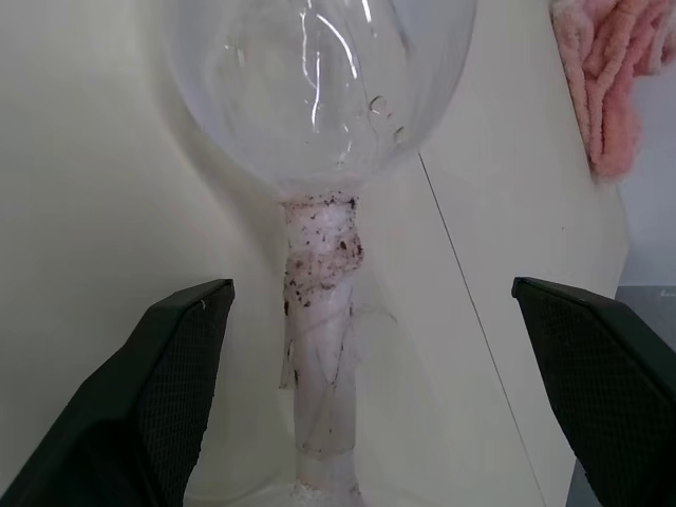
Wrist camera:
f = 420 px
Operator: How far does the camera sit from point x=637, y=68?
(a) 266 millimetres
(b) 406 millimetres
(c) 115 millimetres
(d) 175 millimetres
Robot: (b)
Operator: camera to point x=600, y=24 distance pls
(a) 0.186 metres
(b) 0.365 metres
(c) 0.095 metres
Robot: (b)
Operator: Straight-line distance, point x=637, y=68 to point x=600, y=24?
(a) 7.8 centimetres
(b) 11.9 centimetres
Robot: (a)
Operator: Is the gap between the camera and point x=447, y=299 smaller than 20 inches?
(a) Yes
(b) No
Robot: (a)
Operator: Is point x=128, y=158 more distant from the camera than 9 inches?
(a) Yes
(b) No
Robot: (b)
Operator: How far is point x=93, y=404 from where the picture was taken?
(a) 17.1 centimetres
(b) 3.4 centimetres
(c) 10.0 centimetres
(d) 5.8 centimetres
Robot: (d)
